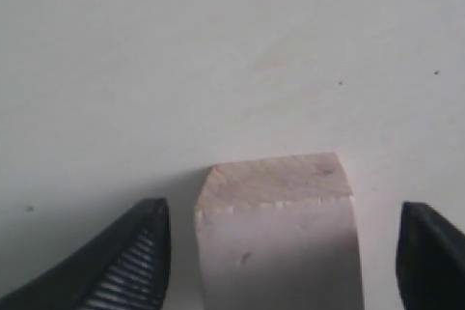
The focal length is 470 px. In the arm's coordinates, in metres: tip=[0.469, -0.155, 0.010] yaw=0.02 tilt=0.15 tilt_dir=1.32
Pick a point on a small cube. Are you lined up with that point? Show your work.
Small cube: pixel (277, 231)
Going straight down, the gripper lands at: (291, 235)
Error right in the picture ≈ -0.003 m
Error up in the picture ≈ 0.005 m
Picture right, in the arm's axes = (cos(yaw), sin(yaw)) = (cos(0.02), sin(0.02)) = (1.000, 0.020)
Picture up, in the arm's axes = (-sin(yaw), cos(yaw)) = (-0.020, 1.000)
Move = error right * picture right + error up * picture up = -0.003 * (1.000, 0.020) + 0.005 * (-0.020, 1.000) = (-0.003, 0.005) m
New position = tip + move = (0.469, -0.155) + (-0.003, 0.005) = (0.466, -0.150) m
Length of the move = sqrt((-0.003)^2 + 0.005^2) = 0.006 m
Lined up (within 0.02 m)? 0.006 < 0.02, so yes
